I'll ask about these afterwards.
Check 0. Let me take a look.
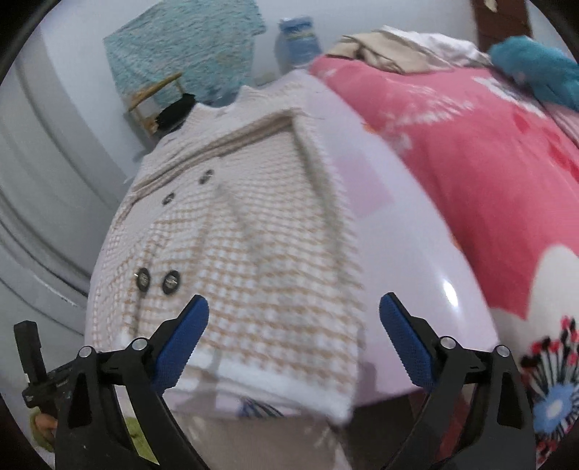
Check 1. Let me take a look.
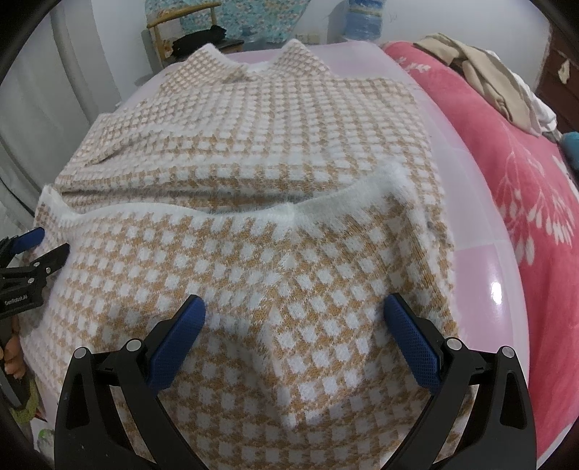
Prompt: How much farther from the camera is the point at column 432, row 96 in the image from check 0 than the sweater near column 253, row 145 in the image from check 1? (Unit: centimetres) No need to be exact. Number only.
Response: 10

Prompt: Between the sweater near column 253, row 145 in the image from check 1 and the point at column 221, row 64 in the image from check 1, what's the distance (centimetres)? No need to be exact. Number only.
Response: 24

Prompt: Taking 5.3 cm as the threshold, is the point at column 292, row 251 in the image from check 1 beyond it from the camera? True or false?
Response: true

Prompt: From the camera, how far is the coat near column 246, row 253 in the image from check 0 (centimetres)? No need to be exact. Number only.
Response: 21

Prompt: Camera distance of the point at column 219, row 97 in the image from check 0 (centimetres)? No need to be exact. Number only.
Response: 150

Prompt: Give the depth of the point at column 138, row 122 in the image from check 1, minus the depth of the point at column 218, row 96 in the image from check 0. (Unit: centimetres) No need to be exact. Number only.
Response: -132

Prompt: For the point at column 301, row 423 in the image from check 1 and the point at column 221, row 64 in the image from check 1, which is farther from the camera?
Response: point at column 221, row 64 in the image from check 1

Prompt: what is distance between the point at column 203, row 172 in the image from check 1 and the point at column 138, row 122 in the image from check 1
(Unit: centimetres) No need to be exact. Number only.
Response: 17

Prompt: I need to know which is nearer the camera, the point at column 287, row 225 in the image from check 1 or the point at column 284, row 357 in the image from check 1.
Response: point at column 284, row 357 in the image from check 1

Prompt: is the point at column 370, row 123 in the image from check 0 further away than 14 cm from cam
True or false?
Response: true

